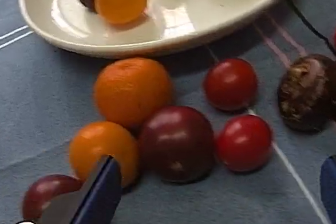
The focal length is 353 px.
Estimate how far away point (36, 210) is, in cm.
13.8
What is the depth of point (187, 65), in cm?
23.7
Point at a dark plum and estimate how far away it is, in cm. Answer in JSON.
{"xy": [177, 135], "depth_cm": 16.6}
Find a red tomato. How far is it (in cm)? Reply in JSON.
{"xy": [243, 143], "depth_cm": 16.8}
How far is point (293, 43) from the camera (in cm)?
23.8
